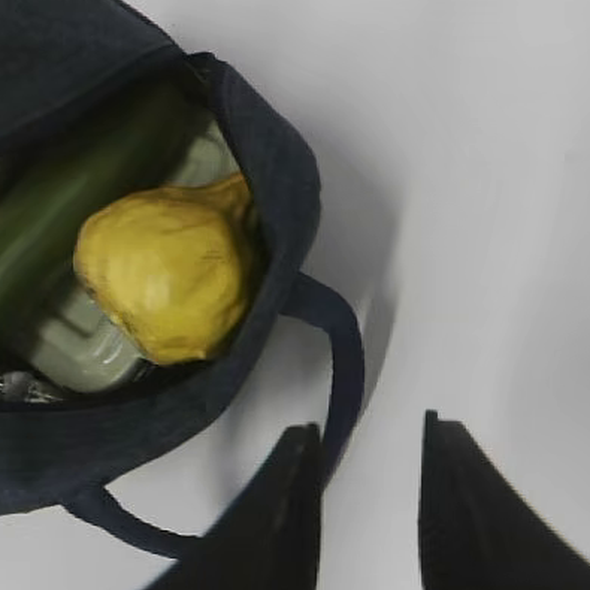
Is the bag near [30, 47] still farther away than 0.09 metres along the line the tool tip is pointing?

yes

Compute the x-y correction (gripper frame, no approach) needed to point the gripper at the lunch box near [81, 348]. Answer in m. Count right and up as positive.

[-0.121, -0.070]

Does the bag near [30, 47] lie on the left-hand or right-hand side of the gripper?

left

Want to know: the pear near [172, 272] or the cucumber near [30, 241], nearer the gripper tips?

pear

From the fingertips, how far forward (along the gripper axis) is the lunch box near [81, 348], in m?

0.188

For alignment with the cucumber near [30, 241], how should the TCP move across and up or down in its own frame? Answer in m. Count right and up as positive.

[-0.133, -0.021]

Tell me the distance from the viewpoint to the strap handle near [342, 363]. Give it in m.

0.334

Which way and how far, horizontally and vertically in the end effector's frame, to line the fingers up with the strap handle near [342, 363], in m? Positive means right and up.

[-0.009, -0.083]

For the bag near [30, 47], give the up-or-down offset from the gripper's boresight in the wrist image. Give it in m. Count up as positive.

0.051

